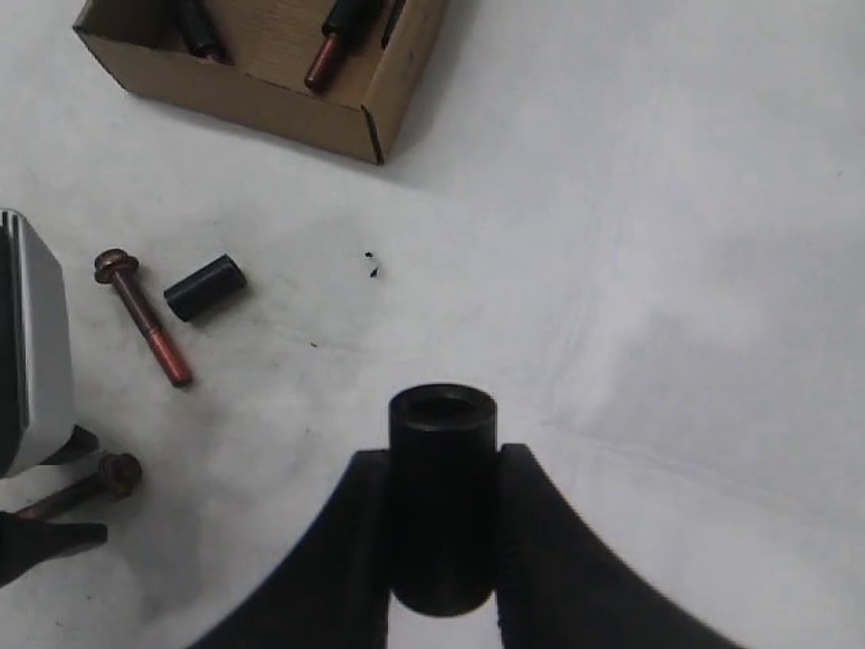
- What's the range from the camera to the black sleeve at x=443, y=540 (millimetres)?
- 102 mm
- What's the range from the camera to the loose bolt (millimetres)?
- 311 mm
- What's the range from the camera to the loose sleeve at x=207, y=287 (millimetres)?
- 312 mm
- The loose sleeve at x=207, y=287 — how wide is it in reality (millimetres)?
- 19 mm
